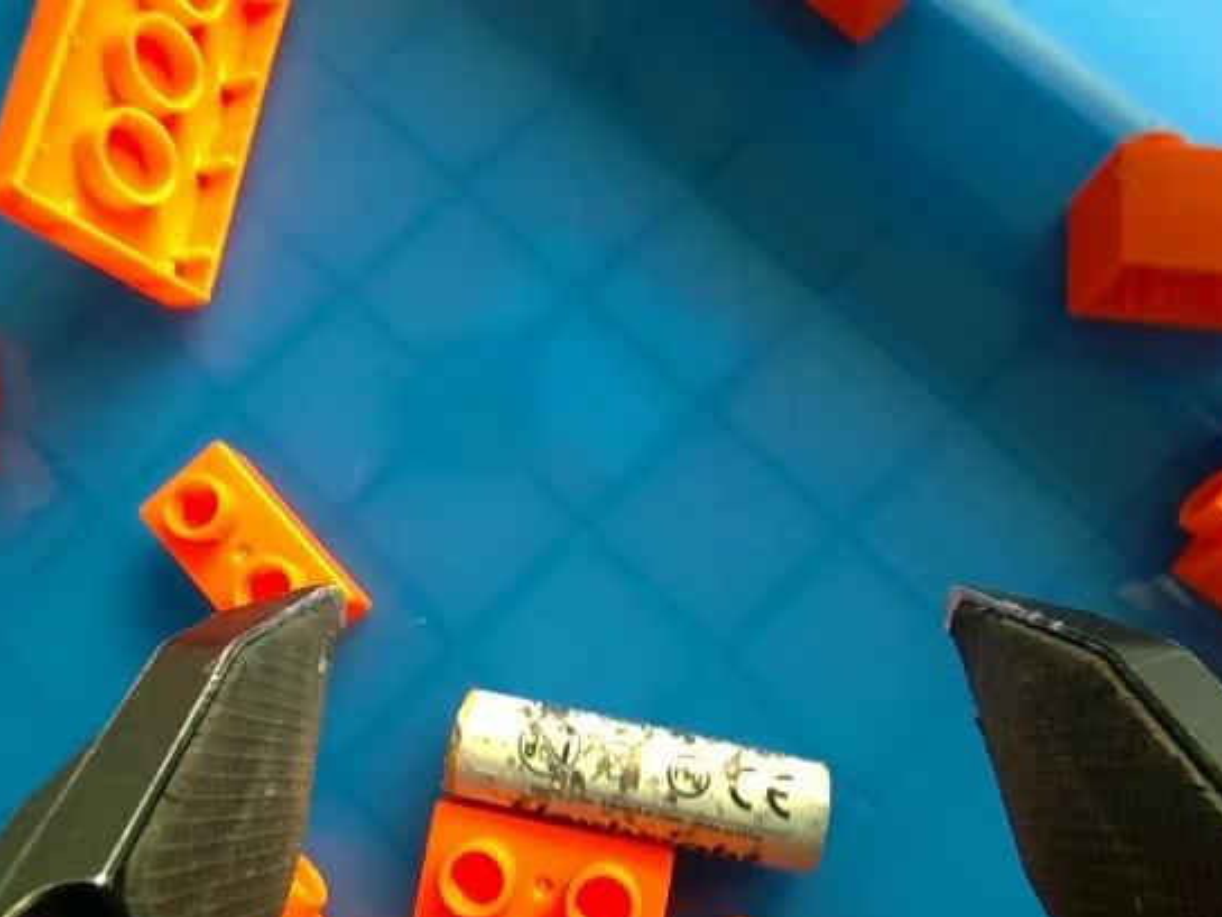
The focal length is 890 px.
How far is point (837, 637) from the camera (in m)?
0.129
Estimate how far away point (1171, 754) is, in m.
0.064
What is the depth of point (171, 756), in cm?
6.5
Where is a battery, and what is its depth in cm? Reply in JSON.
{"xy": [637, 779], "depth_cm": 11.4}
